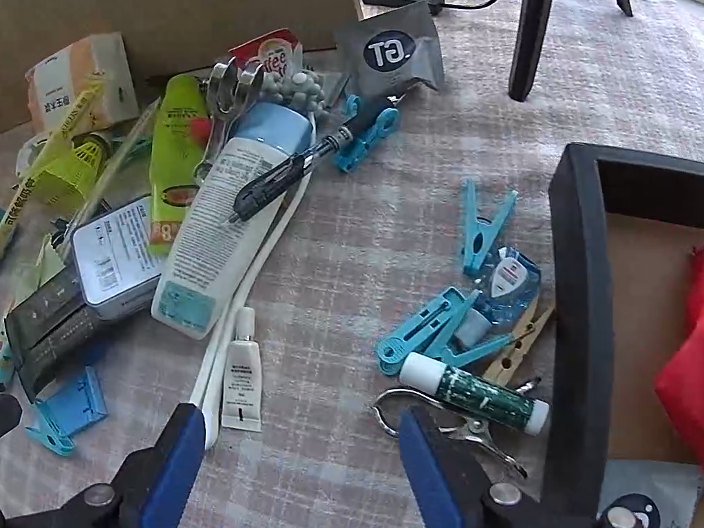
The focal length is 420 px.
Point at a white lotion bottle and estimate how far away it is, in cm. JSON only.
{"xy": [213, 251], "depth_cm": 22.0}
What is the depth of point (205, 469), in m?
0.231
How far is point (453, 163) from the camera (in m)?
0.229
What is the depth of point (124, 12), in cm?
26.9
